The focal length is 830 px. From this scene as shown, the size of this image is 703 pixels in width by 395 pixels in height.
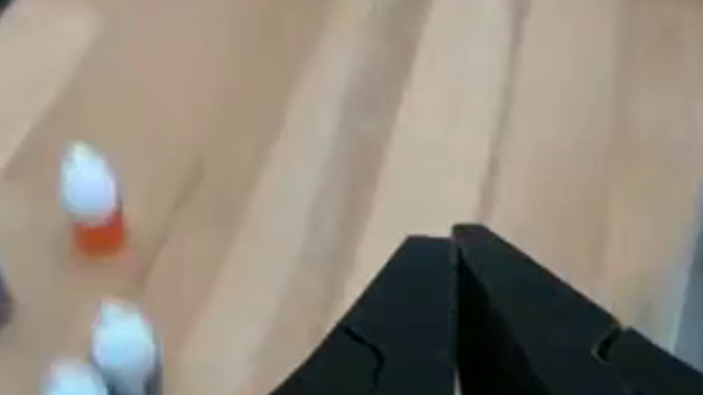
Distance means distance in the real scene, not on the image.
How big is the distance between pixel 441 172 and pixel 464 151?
0.052 feet

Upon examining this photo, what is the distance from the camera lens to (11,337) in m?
0.284

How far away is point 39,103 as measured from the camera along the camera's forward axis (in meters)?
0.341

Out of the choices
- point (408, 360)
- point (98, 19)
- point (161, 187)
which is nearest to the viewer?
point (408, 360)

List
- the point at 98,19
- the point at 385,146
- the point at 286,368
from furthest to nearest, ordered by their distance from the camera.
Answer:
the point at 98,19 → the point at 385,146 → the point at 286,368

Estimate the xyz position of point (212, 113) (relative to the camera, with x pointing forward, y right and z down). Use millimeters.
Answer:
(348, -58, -36)

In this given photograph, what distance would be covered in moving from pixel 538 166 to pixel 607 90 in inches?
2.43

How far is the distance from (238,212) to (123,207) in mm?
43

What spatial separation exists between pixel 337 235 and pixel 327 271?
16 millimetres

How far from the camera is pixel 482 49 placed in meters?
0.385

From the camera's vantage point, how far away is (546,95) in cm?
37.3

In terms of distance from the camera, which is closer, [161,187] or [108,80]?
[161,187]

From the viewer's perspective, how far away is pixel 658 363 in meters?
0.068

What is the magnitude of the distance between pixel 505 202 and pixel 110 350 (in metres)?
0.166

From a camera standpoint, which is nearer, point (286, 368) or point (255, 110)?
point (286, 368)

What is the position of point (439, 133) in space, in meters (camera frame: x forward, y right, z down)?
(0.354, 0.038, -0.028)

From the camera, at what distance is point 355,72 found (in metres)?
0.369

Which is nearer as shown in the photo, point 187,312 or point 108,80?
point 187,312

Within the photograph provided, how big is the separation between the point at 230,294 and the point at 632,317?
0.491ft

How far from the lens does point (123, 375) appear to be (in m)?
0.253

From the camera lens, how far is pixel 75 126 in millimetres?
337

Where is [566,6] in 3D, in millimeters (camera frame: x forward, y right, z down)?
(409, 109, -97)

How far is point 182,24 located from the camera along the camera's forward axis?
375mm
